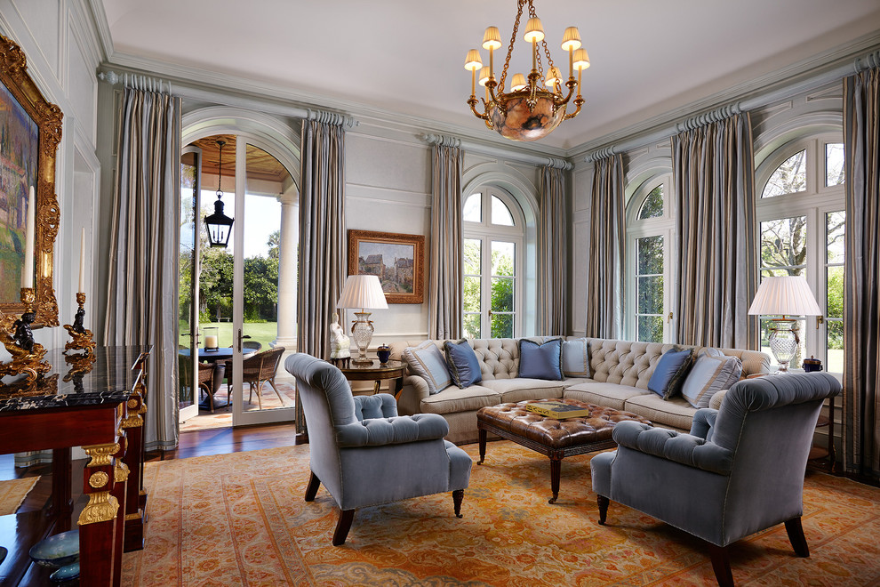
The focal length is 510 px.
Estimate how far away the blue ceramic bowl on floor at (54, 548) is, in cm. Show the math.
Opposite edges: (30, 557), (79, 543)
Real size ≈ 19.5 cm
Size in the image = √((79 - 30)² + (557 - 543)²) = 51 px
Distance = focal length × real size / size in the image = 510 × 19.5 / 51 = 195.0 cm
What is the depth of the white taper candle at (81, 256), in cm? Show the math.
Opposite edges: (82, 228), (80, 293)
Real size ≈ 30.3 cm
Size in the image = √((82 - 80)² + (293 - 228)²) = 65 px
Distance = focal length × real size / size in the image = 510 × 30.3 / 65 = 237.7 cm
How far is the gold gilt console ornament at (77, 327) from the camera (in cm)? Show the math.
Opposite edges: (78, 292), (79, 350)
Real size ≈ 26.3 cm
Size in the image = √((79 - 78)² + (350 - 292)²) = 58 px
Distance = focal length × real size / size in the image = 510 × 26.3 / 58 = 231.3 cm
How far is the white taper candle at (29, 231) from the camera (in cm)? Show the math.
Opposite edges: (32, 185), (27, 289)
Real size ≈ 35.2 cm
Size in the image = √((32 - 27)² + (289 - 185)²) = 104 px
Distance = focal length × real size / size in the image = 510 × 35.2 / 104 = 172.6 cm
